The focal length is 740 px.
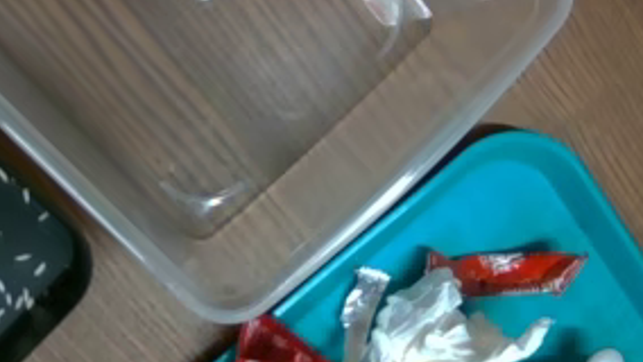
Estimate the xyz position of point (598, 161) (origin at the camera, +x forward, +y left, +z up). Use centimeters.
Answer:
(39.5, -14.9, 1.0)

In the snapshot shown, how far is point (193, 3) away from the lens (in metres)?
0.34

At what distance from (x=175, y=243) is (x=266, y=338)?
6.0 cm

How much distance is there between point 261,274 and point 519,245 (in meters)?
0.17

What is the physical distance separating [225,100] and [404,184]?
0.12 metres

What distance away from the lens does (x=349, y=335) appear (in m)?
0.35

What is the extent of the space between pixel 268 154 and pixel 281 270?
0.323 ft

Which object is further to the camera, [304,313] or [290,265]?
[304,313]

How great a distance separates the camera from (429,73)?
357 millimetres

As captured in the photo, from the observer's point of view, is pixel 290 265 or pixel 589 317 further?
pixel 589 317

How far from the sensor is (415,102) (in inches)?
13.37

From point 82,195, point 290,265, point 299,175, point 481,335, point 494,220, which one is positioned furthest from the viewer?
point 494,220

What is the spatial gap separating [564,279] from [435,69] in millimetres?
122

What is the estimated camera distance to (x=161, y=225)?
334 mm

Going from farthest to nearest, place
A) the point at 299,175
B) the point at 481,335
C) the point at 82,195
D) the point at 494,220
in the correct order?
the point at 494,220 → the point at 299,175 → the point at 481,335 → the point at 82,195

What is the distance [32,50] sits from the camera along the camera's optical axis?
32.1cm

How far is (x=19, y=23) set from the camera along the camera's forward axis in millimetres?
319

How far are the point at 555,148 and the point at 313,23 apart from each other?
0.14 metres

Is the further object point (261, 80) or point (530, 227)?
point (530, 227)

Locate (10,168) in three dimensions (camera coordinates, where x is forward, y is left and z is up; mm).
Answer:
(317, 134, 5)

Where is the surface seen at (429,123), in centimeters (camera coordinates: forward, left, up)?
(27.8, -4.0, 2.1)

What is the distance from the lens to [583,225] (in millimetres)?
390

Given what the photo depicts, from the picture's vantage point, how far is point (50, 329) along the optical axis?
0.32 metres
